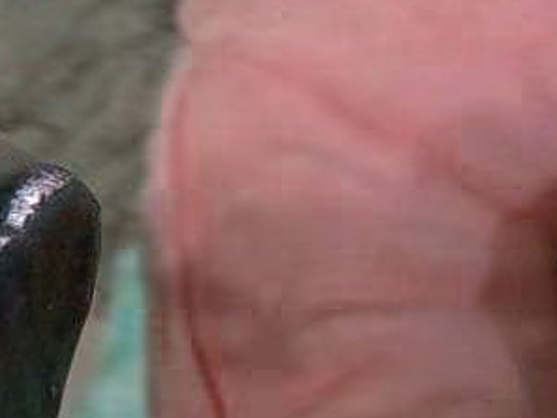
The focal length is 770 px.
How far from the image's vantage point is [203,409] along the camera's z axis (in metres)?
0.098

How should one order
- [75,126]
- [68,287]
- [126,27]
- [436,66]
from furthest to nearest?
[126,27] → [75,126] → [436,66] → [68,287]

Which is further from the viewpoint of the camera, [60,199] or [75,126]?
[75,126]

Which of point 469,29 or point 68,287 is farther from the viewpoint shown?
point 469,29

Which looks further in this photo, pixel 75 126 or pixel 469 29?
pixel 75 126

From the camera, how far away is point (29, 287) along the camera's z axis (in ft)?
0.257

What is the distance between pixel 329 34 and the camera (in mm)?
122

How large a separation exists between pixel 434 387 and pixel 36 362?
45mm

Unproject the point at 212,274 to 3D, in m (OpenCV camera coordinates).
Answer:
(-0.009, 0.009, 0.107)

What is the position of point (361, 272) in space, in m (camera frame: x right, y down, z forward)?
(0.011, 0.008, 0.101)

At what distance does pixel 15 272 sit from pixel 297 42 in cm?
6.5

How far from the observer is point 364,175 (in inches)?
4.24

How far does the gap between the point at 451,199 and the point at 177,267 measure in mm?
39

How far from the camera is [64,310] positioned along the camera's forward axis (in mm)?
92

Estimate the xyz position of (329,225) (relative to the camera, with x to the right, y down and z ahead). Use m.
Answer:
(0.007, 0.002, 0.106)

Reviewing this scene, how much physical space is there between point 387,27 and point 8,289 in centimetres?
7.4

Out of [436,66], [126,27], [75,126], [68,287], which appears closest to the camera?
[68,287]

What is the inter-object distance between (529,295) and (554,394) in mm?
14

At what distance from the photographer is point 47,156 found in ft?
2.511

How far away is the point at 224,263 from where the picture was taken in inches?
4.22

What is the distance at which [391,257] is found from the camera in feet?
0.335

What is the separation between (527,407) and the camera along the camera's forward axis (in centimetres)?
9.0
